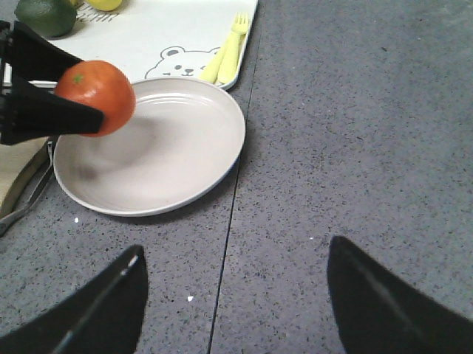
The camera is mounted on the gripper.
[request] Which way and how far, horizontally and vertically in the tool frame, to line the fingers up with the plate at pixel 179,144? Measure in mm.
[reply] 65mm left, then 45mm down
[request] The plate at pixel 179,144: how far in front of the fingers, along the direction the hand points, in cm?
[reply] About 28.7cm
